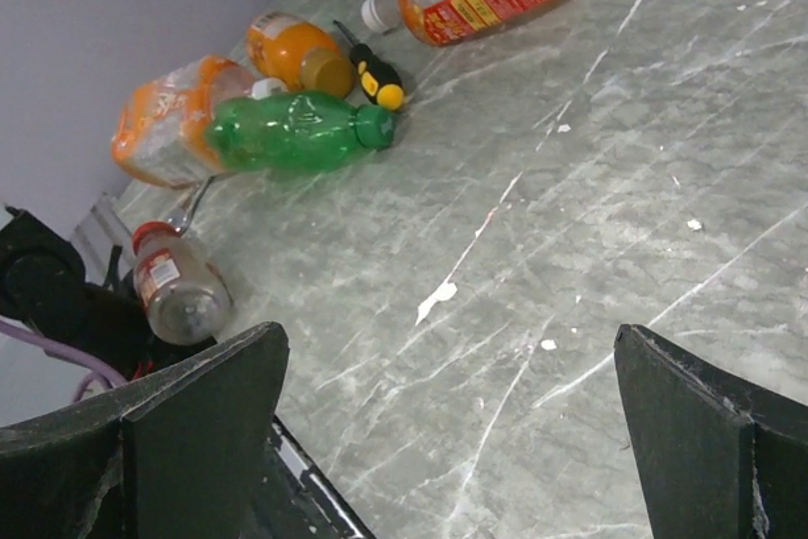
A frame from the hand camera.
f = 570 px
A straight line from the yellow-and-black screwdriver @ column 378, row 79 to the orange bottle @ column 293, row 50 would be 4 inches long.
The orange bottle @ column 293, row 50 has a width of 2 inches.
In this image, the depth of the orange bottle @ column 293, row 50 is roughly 19 inches.
